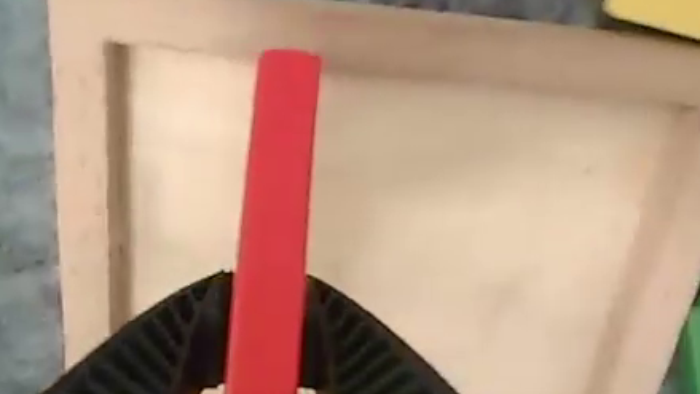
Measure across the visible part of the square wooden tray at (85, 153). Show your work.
Physical span ≈ 12.7 cm
Opposite edges: (52, 88), (688, 308)
Span in pixels = sqrt((688 - 52)^2 + (308 - 88)^2) = 673 px
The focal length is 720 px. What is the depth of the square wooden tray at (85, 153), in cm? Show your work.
Depth = focal length * physical span / span in pixels = 720 * 12.7 / 673 = 13.6 cm
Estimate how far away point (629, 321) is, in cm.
14.5
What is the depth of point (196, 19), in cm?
12.6
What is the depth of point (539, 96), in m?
0.132
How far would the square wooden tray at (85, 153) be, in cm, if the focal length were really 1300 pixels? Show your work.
Depth = focal length * physical span / span in pixels = 1300 * 12.7 / 673 = 24.5 cm
